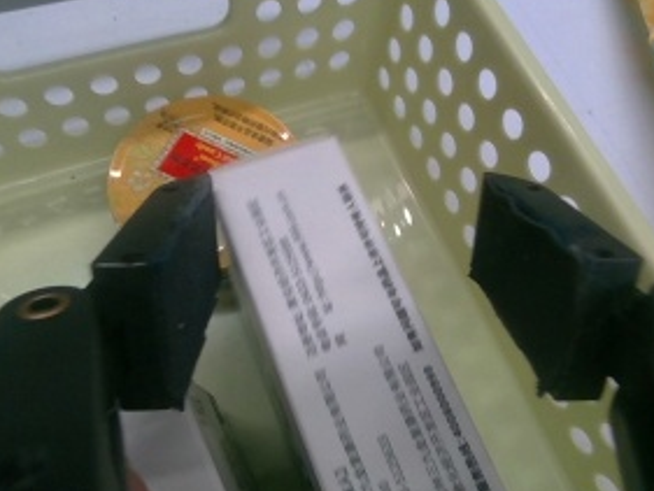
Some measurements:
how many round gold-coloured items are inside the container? There is one round gold item in it.
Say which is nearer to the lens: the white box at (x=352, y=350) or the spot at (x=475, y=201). The white box at (x=352, y=350) is in front.
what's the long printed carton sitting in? It's in a pale green plastic basket with holes in its sides.
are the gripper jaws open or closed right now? open, spread apart
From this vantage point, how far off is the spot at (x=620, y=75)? Looks like 25.0 centimetres.
